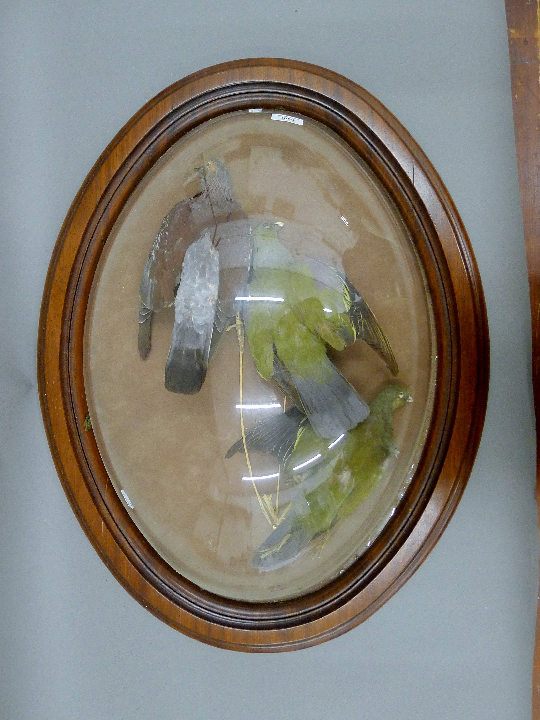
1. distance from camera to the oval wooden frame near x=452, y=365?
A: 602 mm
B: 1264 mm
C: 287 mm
A
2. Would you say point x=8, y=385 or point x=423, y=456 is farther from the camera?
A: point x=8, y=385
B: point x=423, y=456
A
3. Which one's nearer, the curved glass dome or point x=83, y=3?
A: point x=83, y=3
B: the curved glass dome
B
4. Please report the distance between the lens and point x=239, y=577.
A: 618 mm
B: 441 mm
A
